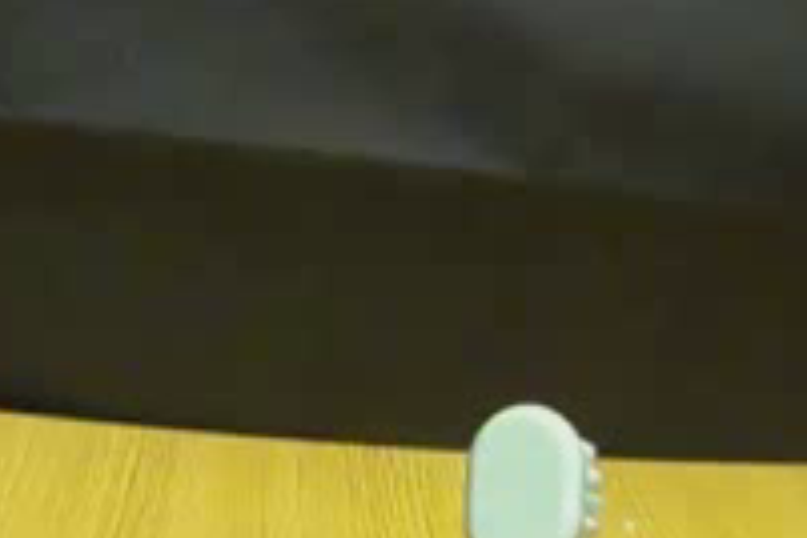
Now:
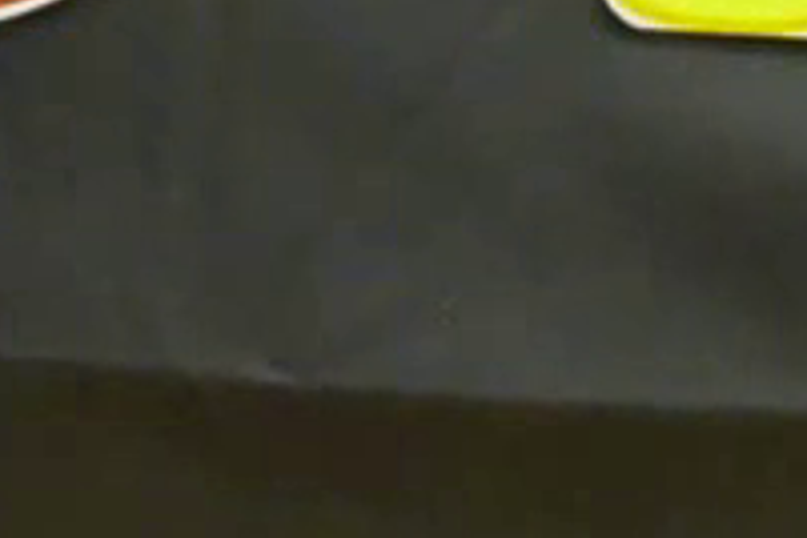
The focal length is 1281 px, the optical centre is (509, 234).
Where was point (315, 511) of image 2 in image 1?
[9, 225]
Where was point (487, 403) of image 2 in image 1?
[147, 141]
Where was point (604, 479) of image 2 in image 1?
[237, 211]
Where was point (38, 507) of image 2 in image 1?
out of view
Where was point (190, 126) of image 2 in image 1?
out of view
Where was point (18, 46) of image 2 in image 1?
out of view
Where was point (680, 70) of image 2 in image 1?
out of view
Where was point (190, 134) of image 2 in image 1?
out of view
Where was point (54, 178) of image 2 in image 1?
out of view
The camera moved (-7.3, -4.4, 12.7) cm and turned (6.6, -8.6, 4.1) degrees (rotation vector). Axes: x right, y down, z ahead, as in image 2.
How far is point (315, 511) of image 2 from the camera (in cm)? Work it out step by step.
Match in image 1: (9, 225)
Lens distortion: too large to triangulate
Depth ~ 48.2 cm
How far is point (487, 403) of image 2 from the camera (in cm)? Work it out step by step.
Match in image 1: (147, 141)
Lens distortion: too large to triangulate
Depth ~ 47.6 cm
